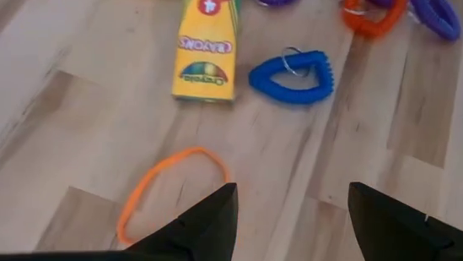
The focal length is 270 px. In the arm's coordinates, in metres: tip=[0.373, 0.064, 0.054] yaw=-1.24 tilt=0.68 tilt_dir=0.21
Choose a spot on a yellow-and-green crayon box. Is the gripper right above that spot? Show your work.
Yellow-and-green crayon box: at (204, 68)
Spot straight below the gripper: (281, 206)
Gap right in the picture ≈ -0.050 m
Gap up in the picture ≈ 0.082 m
Picture right, in the arm's axes = (cos(yaw), sin(yaw)) = (cos(-1.24), sin(-1.24)) = (0.325, -0.946)
Picture up, in the arm's axes = (-sin(yaw), cos(yaw)) = (0.946, 0.325)
Move = gap right · picture right + gap up · picture up = -0.050 · (0.325, -0.946) + 0.082 · (0.946, 0.325) = (0.061, 0.074) m
New position = tip + move = (0.373, 0.064) + (0.061, 0.074) = (0.434, 0.138) m
Length of the move = √(0.061² + 0.074²) = 0.096 m
Lined up (within 0.02 m)? 0.096 ≥ 0.02, so no
